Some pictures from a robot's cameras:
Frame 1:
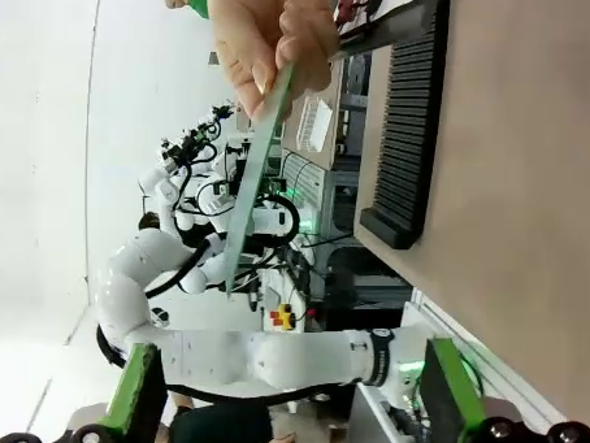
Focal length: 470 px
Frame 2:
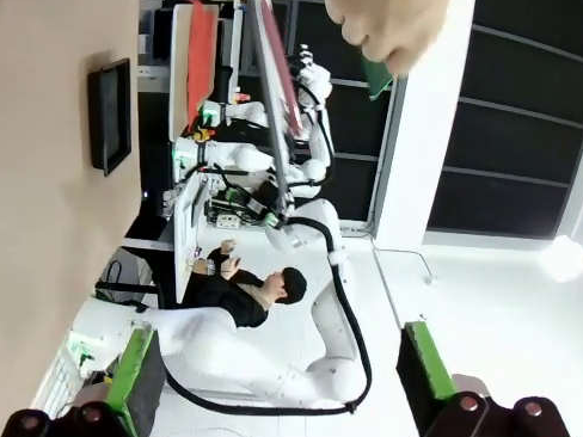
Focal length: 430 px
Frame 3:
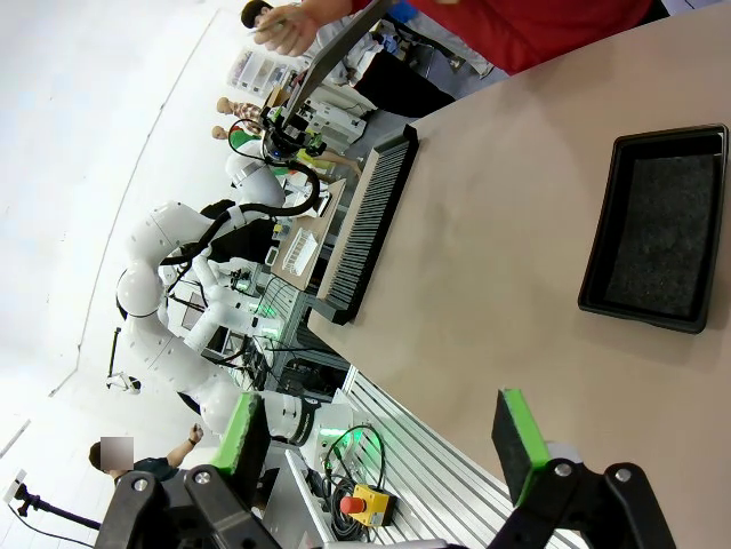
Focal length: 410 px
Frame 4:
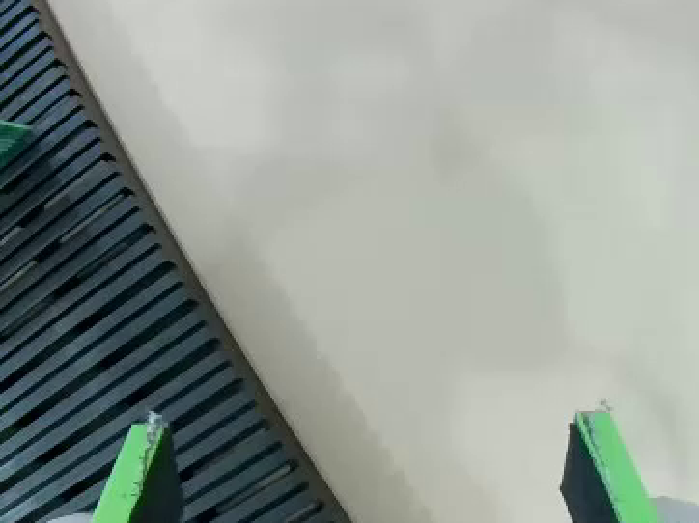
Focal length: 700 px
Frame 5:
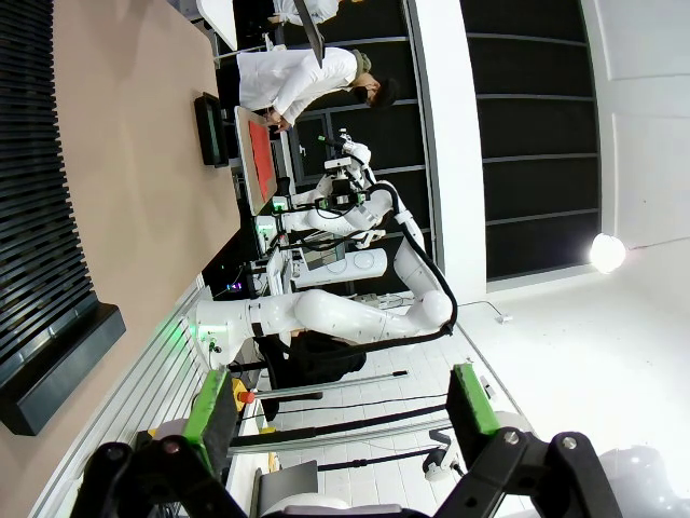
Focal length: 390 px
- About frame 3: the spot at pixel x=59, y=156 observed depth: 3.77 meters.
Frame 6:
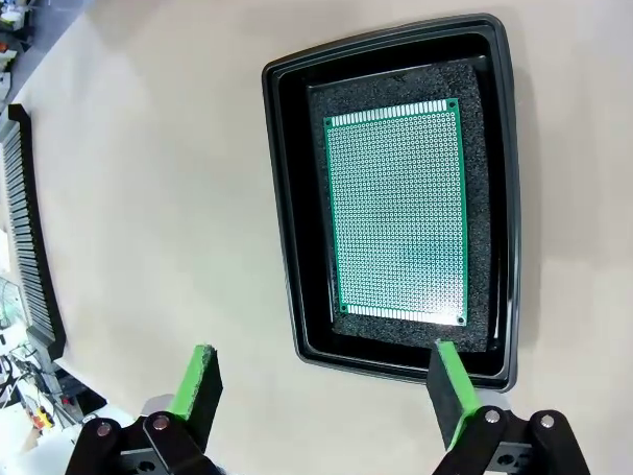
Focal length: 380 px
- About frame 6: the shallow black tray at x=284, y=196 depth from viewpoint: 0.22 meters.
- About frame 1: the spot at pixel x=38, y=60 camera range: 4.16 meters.
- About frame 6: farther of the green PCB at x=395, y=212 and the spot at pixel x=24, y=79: The spot at pixel x=24, y=79.
